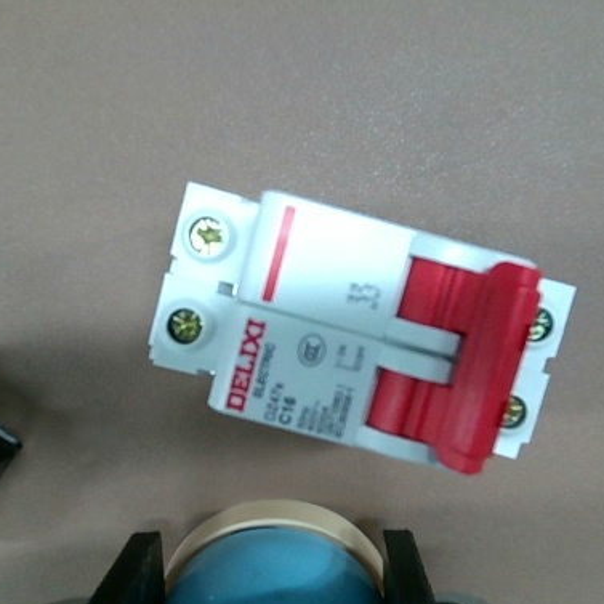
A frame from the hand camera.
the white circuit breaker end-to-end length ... 8 centimetres
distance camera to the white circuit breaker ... 10 centimetres
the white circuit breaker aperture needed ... 3 centimetres
